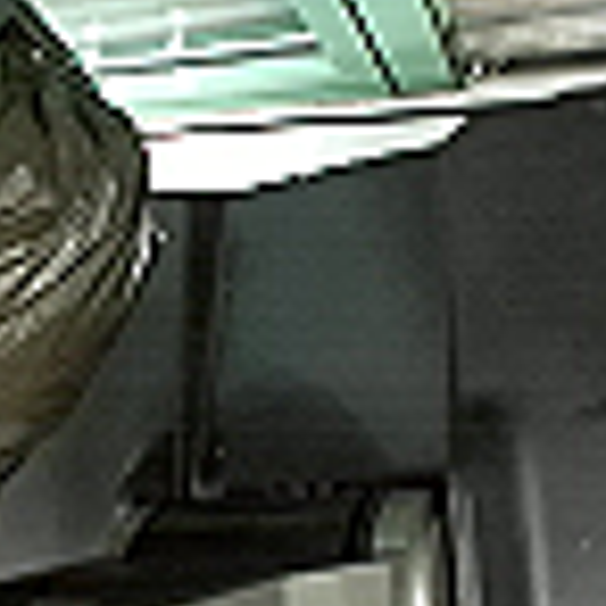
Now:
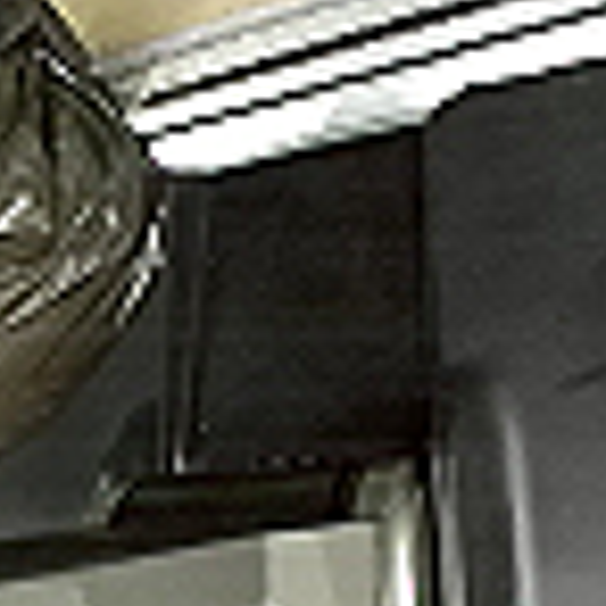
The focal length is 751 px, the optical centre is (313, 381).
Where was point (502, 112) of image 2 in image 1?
[517, 136]
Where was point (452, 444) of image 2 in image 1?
[468, 478]
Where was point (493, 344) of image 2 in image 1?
[509, 372]
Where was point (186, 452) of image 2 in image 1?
[203, 475]
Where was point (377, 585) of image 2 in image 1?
out of view
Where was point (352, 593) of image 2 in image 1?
out of view
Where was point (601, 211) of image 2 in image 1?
out of view
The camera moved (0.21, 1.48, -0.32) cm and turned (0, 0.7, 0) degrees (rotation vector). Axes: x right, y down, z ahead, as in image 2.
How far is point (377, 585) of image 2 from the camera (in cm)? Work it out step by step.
Match in image 1: out of view, so can't triangulate
Depth ≈ 31.2 cm
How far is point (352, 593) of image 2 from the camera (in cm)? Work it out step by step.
Match in image 1: out of view, so can't triangulate
Depth ≈ 29.1 cm
